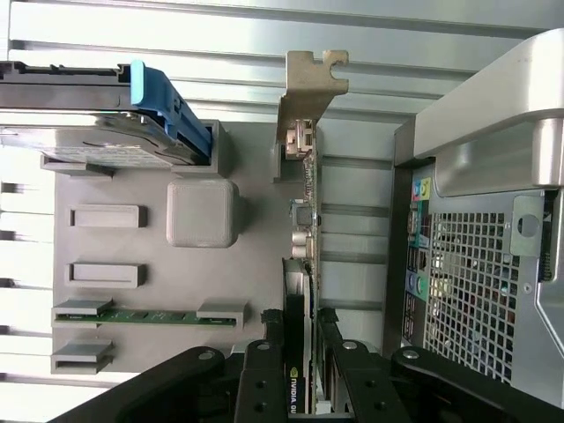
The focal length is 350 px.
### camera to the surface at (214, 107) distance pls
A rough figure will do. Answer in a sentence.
Seen from the camera, the surface at (214, 107) lies at a depth of 29 centimeters.

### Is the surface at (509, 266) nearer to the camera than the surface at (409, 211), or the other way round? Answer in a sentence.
In the depth comparison of the surface at (409, 211) and the surface at (509, 266), the closer one is the surface at (509, 266).

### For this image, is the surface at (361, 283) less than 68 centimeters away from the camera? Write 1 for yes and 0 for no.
1

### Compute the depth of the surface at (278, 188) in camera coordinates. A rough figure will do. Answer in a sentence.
The estimated depth of the surface at (278, 188) from the camera is 28 centimeters.

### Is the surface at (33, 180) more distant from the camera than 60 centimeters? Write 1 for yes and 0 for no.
0

